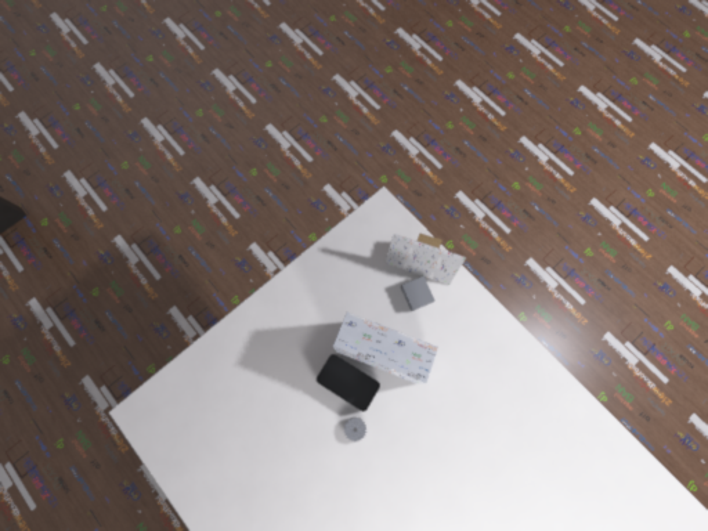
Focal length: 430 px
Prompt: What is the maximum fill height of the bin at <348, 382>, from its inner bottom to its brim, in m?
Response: around 0.027 meters

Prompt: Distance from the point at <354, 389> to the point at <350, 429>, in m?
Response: around 0.073 meters

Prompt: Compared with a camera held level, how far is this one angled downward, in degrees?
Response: around 74°

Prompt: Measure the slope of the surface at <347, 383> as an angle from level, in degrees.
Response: around 0°

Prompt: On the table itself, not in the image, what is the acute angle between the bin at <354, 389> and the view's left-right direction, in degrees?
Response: around 31°

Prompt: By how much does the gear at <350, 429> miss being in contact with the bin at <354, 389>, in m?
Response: around 0.013 meters

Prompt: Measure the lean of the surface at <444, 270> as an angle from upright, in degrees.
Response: around 15°

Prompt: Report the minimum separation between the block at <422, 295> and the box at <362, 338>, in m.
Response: around 0.065 meters

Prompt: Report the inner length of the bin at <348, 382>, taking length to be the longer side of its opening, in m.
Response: around 0.109 meters

